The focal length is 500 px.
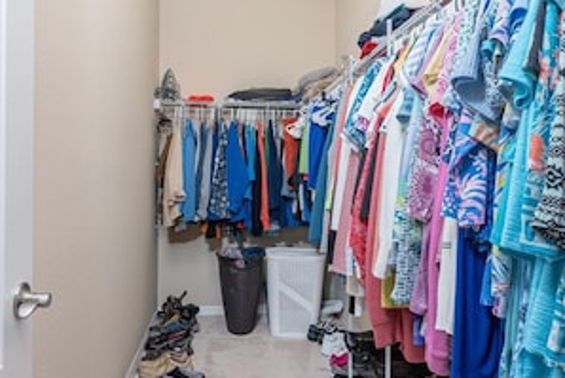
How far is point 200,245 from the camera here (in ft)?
13.0

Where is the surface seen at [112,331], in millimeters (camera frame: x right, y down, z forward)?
(-749, 621, 2184)

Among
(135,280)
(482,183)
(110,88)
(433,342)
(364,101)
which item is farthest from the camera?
(135,280)

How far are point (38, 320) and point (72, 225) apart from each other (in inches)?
14.0

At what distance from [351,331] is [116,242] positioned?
3.98 feet

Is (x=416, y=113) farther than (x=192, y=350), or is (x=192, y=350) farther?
(x=192, y=350)

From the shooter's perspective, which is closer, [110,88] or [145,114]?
[110,88]

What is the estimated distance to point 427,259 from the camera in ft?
4.13

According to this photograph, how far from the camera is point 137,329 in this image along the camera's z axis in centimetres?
286

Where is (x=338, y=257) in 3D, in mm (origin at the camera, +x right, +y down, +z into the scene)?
(209, 256, 1897)

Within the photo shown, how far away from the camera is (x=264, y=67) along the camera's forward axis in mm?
4016

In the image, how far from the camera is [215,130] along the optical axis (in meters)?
3.60

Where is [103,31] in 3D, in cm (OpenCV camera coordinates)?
(-72, -63, 196)

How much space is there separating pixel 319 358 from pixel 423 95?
2.17m

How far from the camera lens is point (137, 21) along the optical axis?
9.15 feet

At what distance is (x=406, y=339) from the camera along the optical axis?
1533 mm

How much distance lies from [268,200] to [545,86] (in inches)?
111

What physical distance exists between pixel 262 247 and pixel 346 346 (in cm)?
130

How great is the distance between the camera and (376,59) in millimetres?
2007

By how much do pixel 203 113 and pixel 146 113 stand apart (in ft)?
1.91

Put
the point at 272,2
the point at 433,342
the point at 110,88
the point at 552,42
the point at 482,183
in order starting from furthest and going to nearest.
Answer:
the point at 272,2 > the point at 110,88 > the point at 433,342 > the point at 482,183 > the point at 552,42

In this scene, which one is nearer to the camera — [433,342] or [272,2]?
[433,342]

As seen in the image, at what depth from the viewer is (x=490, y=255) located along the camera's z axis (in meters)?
1.04
